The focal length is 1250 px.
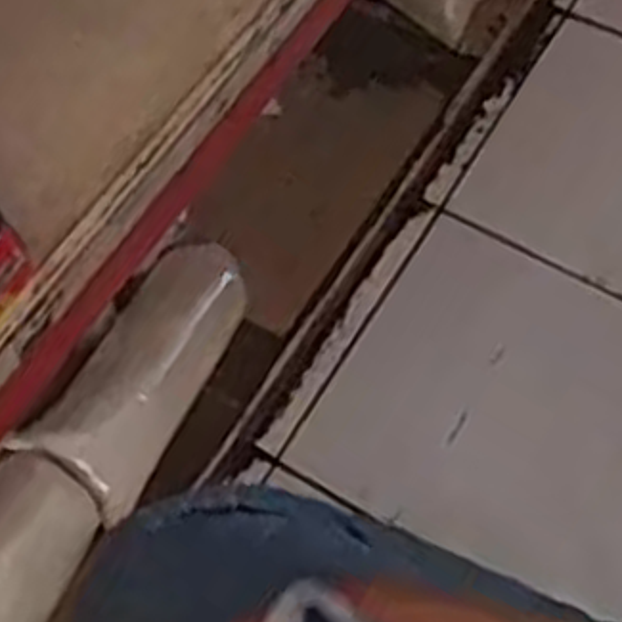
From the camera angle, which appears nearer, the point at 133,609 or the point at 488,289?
the point at 133,609

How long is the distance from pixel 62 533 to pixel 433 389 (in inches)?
14.24

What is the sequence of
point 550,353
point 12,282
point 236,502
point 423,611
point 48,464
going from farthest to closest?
point 550,353 → point 48,464 → point 236,502 → point 12,282 → point 423,611

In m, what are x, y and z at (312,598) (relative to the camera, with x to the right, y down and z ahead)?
(0.000, 0.091, 0.411)

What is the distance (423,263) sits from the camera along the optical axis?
3.712 ft

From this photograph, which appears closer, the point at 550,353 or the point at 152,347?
the point at 152,347

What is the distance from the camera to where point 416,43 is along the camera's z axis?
3.877ft

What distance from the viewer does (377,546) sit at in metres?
0.604

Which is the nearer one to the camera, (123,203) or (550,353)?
(123,203)

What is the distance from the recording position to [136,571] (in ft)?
1.794

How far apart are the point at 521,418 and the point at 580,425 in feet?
0.161

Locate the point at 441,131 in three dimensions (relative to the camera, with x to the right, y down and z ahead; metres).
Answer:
(0.122, -0.169, 1.181)

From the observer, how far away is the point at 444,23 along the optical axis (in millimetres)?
1187

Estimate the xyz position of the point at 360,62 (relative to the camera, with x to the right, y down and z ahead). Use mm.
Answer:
(47, -233, 1163)

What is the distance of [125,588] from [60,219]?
162 mm

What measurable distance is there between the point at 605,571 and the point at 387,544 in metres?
0.488

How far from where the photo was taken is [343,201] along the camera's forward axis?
44.22 inches

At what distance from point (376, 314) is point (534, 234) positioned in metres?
0.174

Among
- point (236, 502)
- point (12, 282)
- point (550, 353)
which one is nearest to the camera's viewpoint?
point (12, 282)

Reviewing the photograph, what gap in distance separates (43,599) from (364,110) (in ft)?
1.782

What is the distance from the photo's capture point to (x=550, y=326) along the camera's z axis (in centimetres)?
111.8

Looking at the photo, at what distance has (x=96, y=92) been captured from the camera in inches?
22.94

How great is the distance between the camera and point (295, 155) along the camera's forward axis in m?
1.118
